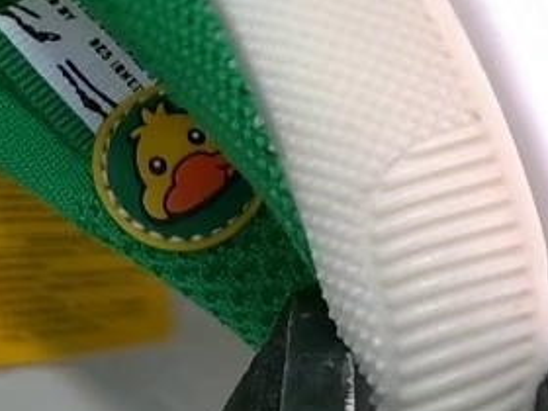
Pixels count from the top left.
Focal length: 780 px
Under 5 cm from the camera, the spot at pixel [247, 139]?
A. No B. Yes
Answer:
A. No
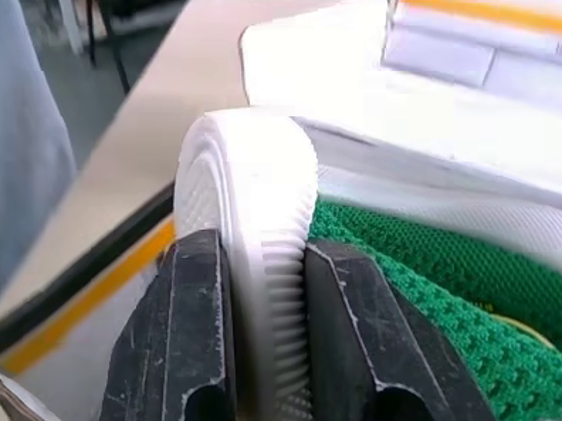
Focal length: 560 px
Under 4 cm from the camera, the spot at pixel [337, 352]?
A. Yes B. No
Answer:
B. No
